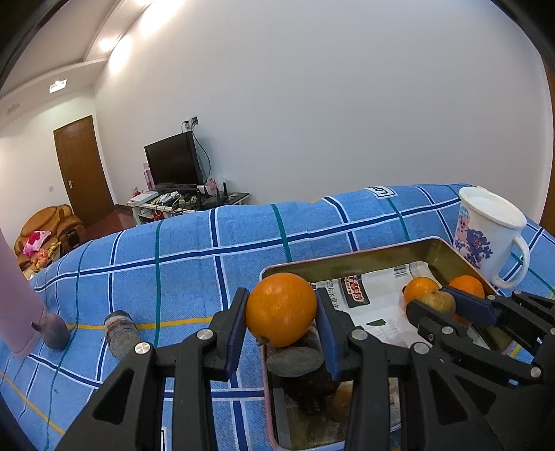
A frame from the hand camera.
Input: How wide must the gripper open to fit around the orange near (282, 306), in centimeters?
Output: About 3.3cm.
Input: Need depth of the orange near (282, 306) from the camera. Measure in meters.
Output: That's 0.095m.
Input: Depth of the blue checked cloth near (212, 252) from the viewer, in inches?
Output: I'd say 9.2in.
